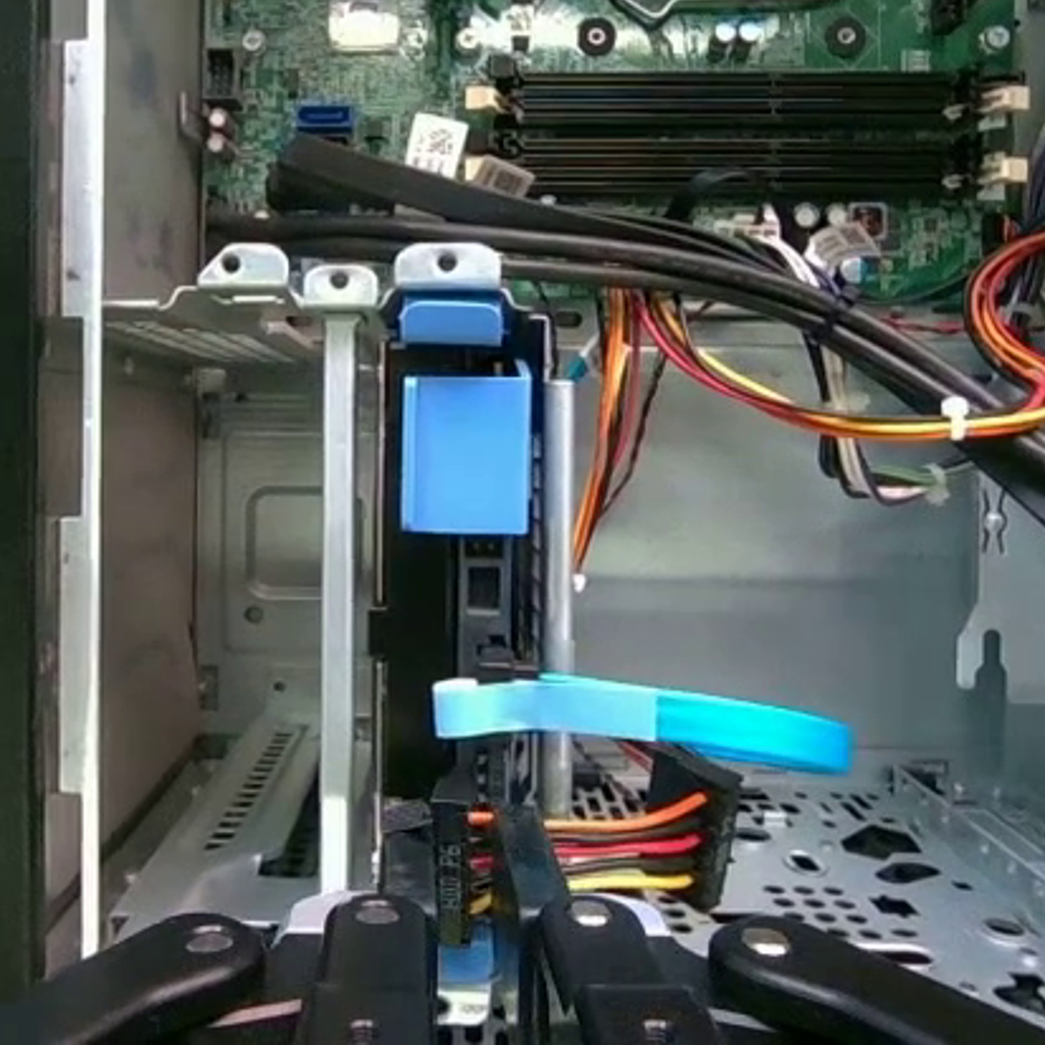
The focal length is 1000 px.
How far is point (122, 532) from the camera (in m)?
0.245
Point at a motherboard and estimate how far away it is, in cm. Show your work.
Pixel: (714, 26)
Edges: (208, 65), (1013, 65)
Apparent span = 1013 - 208 = 805 px
True span ≈ 24.3 cm
Depth = focal length × true span / apparent span = 1000 × 24.3 / 805 = 30.2 cm
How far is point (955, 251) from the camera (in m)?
0.300
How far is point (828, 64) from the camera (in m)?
0.300
